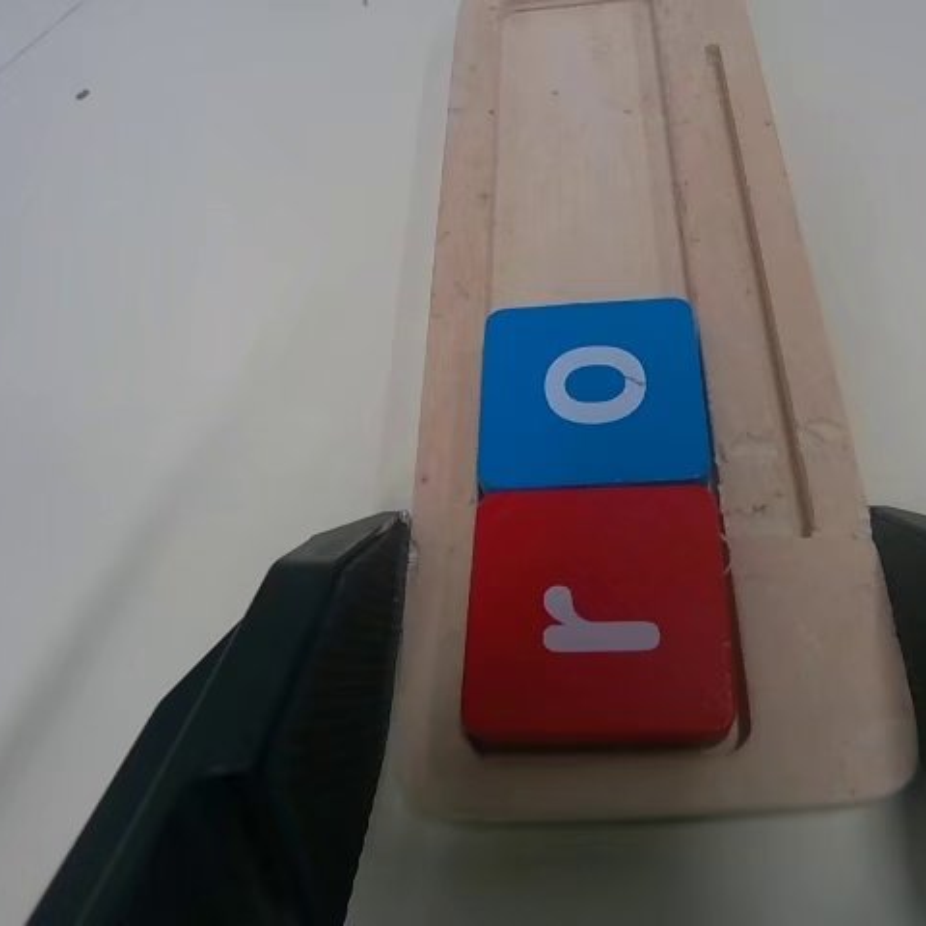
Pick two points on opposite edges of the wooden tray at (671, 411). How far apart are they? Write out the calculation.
Real span ≈ 6.0 cm
Endpoints: (421, 411), (845, 411)
Span in pixels = 845 - 421 = 424 px
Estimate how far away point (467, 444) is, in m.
0.107
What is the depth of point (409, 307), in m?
0.147
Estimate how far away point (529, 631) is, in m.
0.084
